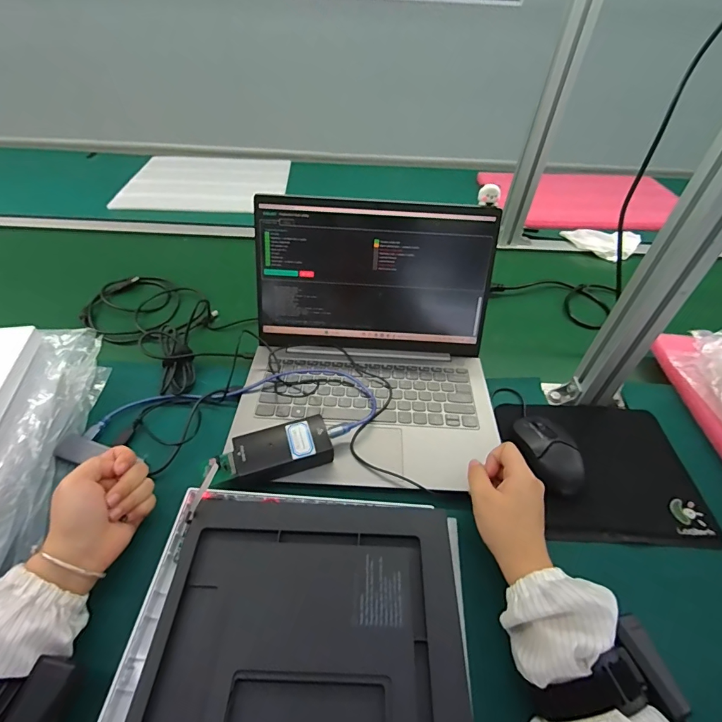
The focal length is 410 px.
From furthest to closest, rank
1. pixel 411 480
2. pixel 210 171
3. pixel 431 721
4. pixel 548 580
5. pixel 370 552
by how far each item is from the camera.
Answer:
pixel 210 171 → pixel 411 480 → pixel 370 552 → pixel 548 580 → pixel 431 721

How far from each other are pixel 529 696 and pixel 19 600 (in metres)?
0.40

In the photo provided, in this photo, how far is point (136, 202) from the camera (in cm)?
95.3

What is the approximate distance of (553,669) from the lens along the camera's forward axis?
0.30m

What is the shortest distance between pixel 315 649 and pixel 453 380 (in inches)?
14.05

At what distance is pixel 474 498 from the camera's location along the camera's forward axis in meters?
0.40

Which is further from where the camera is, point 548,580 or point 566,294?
point 566,294

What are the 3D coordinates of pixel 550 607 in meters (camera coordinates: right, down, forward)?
(0.149, 0.193, 0.318)

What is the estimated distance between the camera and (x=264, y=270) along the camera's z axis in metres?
0.56

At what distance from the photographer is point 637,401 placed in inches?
22.46

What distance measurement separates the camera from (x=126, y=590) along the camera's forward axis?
37.2cm

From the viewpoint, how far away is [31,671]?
0.984 feet

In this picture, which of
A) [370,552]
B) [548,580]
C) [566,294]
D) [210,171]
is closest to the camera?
[548,580]

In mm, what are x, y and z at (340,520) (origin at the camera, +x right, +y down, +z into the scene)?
(-20, 157, 401)

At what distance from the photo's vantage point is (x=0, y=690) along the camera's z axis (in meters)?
0.29

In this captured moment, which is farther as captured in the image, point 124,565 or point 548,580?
point 124,565

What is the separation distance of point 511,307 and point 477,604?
51.0cm

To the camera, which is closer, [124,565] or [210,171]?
[124,565]

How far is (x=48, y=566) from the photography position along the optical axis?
1.096 ft

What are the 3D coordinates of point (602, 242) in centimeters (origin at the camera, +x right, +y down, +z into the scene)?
(53.4, -26.2, 89.9)

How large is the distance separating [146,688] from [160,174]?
1091mm

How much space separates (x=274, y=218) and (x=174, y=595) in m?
0.43

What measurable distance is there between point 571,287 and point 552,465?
42.5cm
